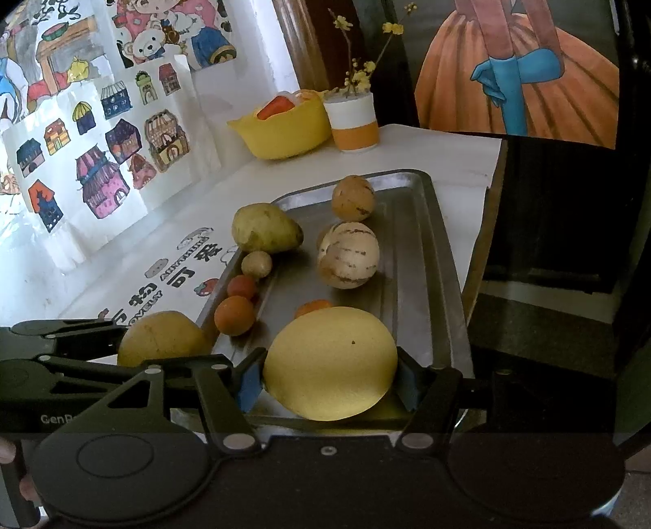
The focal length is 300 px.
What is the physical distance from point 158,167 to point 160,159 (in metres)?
0.015

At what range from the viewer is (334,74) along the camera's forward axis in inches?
21.91

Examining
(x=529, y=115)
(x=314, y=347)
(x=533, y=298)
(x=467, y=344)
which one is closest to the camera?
(x=314, y=347)

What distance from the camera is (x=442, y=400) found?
0.232 ft

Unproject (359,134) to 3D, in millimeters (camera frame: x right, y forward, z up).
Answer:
(50, 454, 239)

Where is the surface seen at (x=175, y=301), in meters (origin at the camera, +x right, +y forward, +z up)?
(-0.163, 0.292, -0.021)

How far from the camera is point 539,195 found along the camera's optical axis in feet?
2.324

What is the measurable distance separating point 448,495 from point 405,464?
0.011 m

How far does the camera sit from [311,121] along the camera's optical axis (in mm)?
473

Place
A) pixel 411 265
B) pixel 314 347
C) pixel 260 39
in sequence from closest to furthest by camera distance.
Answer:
pixel 314 347
pixel 411 265
pixel 260 39

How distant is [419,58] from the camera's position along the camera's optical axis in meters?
0.595

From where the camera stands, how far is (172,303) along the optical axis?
290mm

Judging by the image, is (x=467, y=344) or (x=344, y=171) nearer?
(x=467, y=344)

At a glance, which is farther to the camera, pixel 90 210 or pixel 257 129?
pixel 257 129

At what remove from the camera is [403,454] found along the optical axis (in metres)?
0.051

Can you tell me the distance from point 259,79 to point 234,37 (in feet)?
0.408

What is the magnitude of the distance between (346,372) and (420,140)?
0.470m

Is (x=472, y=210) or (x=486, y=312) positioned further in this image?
(x=486, y=312)

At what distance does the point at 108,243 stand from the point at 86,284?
0.078 meters

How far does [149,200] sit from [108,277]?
0.146m

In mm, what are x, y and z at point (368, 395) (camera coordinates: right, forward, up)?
(15, 108, -43)

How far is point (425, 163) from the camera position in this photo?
0.388 m

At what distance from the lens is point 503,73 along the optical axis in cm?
52.6
